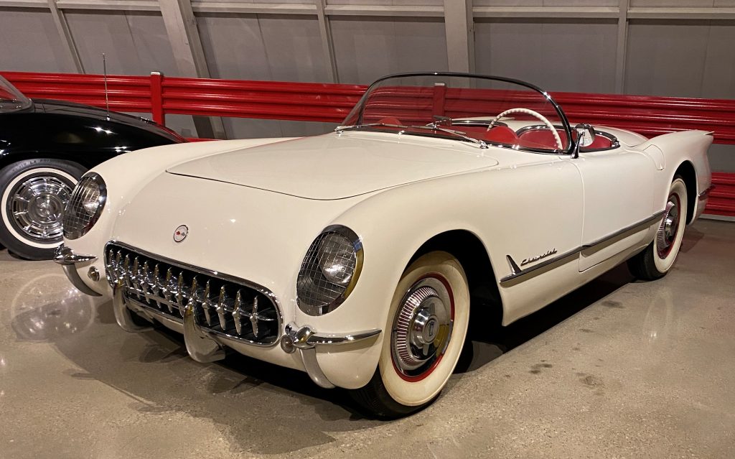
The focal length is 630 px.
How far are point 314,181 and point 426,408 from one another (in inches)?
36.7

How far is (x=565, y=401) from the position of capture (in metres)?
2.38

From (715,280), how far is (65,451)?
11.3 feet

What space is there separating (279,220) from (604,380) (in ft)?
4.77

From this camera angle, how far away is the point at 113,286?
2387 mm

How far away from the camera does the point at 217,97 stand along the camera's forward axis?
6.24 m

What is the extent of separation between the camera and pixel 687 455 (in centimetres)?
205

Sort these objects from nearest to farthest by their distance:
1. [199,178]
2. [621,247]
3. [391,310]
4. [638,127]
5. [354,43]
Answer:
[391,310] < [199,178] < [621,247] < [638,127] < [354,43]

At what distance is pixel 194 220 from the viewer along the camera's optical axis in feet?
7.45

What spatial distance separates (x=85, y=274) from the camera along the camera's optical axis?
2564 mm

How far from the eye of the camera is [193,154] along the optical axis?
3.10 meters

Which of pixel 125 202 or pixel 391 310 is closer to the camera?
pixel 391 310

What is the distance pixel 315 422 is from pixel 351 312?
1.82 ft

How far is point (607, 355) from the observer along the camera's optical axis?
2758 mm

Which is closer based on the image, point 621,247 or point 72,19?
point 621,247

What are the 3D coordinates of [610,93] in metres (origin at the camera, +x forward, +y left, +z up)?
(6.20, -2.38, 1.33)

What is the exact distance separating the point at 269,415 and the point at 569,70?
505 cm

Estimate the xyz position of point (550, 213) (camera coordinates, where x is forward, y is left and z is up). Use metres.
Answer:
(2.62, -0.76, 0.07)

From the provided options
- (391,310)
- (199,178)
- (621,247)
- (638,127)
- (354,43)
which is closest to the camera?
(391,310)

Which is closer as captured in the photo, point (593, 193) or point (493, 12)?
point (593, 193)

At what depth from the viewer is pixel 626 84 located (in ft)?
20.0

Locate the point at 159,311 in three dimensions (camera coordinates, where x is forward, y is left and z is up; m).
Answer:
(2.28, 0.75, -0.29)

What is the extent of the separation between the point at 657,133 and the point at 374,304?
420 centimetres
